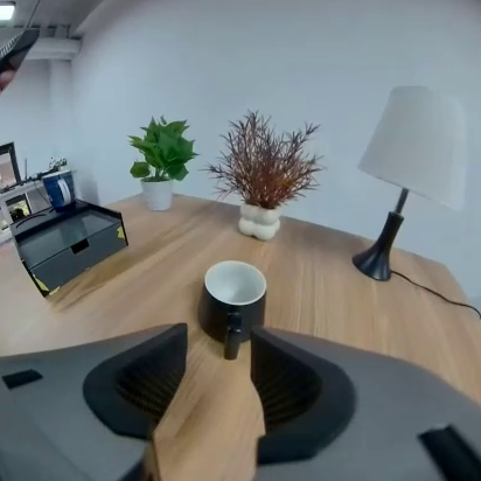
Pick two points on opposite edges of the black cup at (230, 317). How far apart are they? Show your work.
Actual span ≈ 11.4 cm
Edges: (224, 356), (240, 261)
Span in pixels = sqrt((240 - 224)^2 + (356 - 261)^2) = 96 px
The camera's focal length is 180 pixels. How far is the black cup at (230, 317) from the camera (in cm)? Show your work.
Depth = focal length * actual span / span in pixels = 180 * 11.4 / 96 = 21.4 cm
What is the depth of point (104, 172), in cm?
183.0
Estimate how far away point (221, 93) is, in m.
0.862
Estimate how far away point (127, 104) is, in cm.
123.9
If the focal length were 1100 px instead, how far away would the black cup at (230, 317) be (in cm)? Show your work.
Depth = focal length * actual span / span in pixels = 1100 * 11.4 / 96 = 130.6 cm
